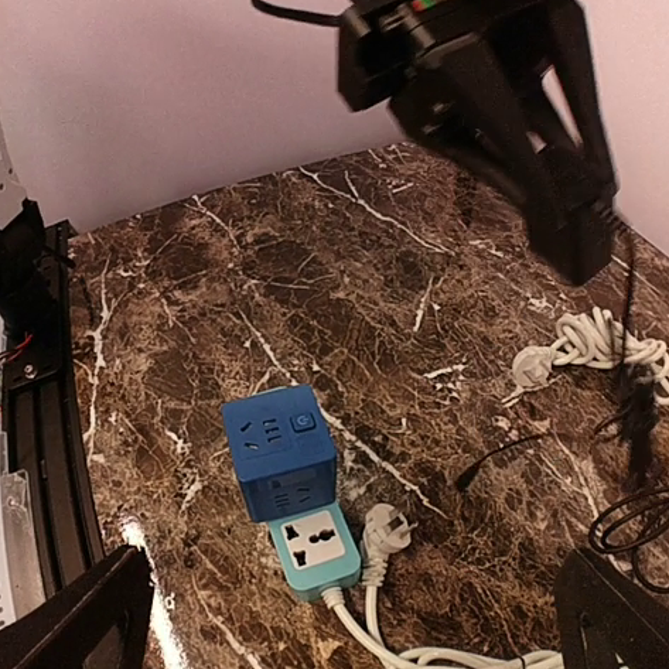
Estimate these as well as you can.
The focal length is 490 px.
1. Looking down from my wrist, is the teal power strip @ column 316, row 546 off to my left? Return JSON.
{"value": true}
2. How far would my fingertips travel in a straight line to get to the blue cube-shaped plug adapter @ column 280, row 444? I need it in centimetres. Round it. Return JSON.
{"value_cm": 18}
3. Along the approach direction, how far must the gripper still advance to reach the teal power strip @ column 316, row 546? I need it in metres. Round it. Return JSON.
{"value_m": 0.14}
